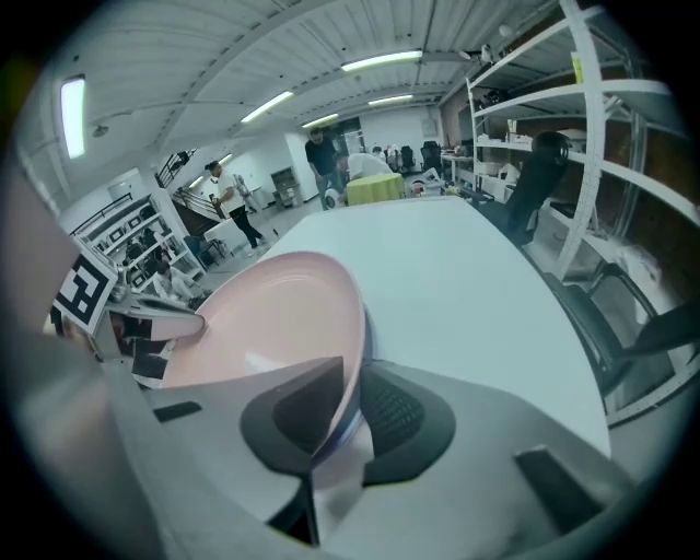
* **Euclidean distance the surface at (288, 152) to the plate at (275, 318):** 599 cm
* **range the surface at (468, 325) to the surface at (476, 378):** 6 cm
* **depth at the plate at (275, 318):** 16 cm
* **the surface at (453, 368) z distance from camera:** 14 cm
